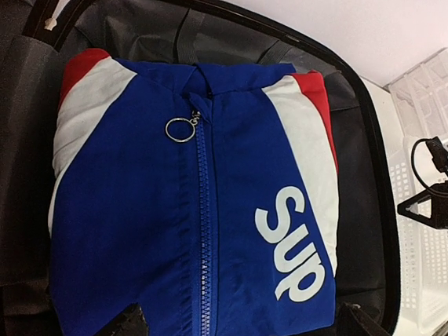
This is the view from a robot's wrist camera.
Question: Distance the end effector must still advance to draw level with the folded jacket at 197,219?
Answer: The folded jacket at 197,219: 0.08 m.

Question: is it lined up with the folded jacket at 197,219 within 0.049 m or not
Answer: yes

